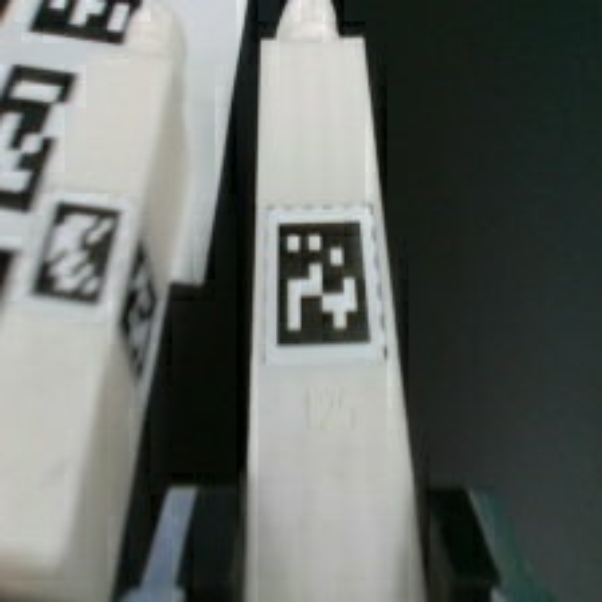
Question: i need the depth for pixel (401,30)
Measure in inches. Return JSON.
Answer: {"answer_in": 8.2}

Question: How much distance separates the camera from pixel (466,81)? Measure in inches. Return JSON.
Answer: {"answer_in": 7.7}

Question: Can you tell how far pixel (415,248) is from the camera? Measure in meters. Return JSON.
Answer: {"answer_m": 0.160}

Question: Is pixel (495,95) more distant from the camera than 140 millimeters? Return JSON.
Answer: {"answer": true}

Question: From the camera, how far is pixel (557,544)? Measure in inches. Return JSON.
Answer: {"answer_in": 4.8}

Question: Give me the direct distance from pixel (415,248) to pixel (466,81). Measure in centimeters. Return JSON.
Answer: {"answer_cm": 6.5}

